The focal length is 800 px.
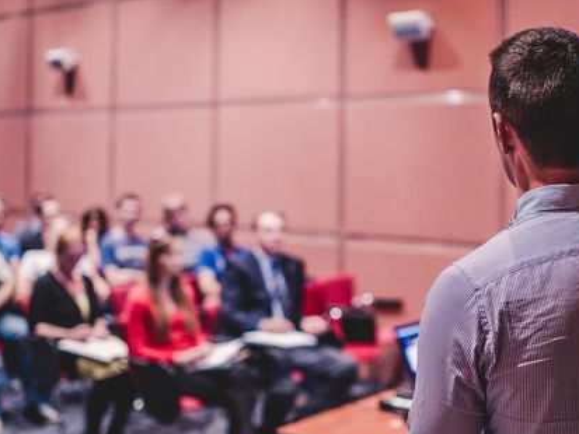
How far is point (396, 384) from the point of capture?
588 cm

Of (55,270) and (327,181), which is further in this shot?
(327,181)

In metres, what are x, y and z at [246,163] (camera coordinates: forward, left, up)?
(7.09, 0.38, 0.48)

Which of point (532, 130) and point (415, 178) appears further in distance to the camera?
point (415, 178)

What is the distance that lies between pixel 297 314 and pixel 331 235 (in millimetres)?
1168

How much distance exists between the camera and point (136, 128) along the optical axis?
8.00 meters

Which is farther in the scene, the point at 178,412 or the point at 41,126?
the point at 41,126

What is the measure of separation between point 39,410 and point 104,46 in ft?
13.3

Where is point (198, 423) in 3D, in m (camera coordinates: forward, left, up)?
(5.67, 0.64, -1.46)

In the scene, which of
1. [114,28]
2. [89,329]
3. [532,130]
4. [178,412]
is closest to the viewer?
[532,130]

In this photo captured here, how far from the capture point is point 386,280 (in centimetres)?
619

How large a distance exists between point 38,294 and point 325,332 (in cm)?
189

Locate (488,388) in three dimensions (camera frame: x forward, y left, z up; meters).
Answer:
(1.13, -0.29, -0.25)

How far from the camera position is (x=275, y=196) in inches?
272

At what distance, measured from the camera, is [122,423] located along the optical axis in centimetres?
484

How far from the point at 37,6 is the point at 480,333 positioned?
8841 millimetres

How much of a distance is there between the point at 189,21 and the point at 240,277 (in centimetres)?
316

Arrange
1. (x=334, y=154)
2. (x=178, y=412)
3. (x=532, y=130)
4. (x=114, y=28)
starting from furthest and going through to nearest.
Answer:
1. (x=114, y=28)
2. (x=334, y=154)
3. (x=178, y=412)
4. (x=532, y=130)

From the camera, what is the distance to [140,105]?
314 inches

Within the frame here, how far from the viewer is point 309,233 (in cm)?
669

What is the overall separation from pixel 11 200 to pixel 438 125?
5476 millimetres

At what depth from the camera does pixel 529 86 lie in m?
1.13

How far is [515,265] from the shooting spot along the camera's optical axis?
112 centimetres
